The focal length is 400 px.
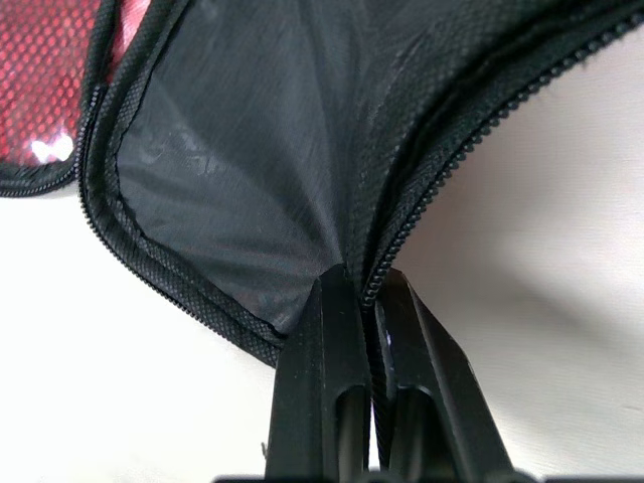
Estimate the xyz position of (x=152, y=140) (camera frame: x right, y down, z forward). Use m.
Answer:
(-0.051, -0.031, 0.123)

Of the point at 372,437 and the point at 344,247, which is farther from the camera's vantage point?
the point at 344,247

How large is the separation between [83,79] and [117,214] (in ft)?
0.15

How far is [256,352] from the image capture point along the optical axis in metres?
0.10

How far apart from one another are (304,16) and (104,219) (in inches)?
3.32

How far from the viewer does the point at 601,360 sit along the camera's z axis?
0.357ft

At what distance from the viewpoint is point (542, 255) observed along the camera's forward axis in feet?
0.36

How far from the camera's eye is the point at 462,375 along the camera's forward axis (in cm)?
6.3

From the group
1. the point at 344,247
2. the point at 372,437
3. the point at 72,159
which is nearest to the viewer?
the point at 372,437

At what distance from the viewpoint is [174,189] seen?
12.0cm

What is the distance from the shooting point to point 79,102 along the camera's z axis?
0.13 m

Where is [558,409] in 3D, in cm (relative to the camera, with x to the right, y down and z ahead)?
(6.7, 4.7, 11.0)

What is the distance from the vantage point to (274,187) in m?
0.11

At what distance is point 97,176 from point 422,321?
0.11 meters

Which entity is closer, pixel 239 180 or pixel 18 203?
pixel 239 180

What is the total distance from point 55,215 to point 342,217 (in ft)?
0.38

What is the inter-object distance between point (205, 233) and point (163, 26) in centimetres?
6.6

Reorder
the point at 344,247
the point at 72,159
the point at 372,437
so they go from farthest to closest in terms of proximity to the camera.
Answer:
1. the point at 72,159
2. the point at 344,247
3. the point at 372,437

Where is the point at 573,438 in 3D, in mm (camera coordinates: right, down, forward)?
(71, 55, 109)

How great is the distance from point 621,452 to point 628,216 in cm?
6.5

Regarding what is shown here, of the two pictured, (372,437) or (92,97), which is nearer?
(372,437)

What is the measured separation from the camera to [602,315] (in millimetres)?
109

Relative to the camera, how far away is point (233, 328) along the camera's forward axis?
0.350ft
